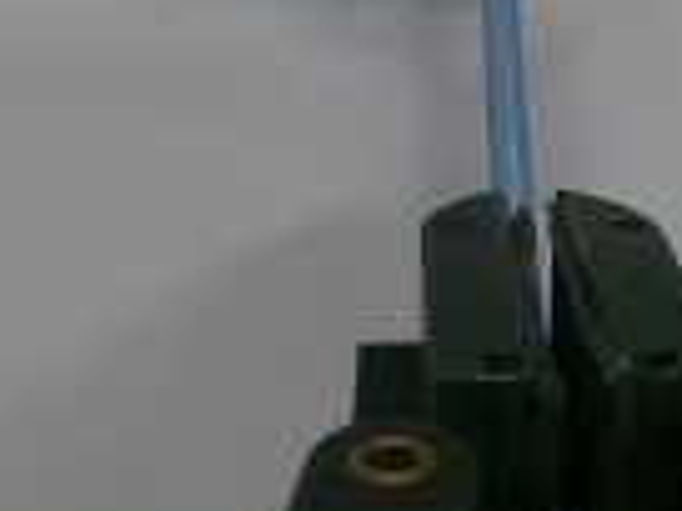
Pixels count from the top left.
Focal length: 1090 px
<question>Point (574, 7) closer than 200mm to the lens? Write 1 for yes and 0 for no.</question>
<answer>1</answer>
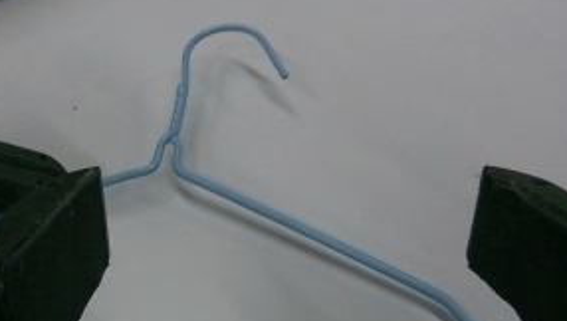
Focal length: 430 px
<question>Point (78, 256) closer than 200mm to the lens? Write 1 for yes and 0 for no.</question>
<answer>1</answer>
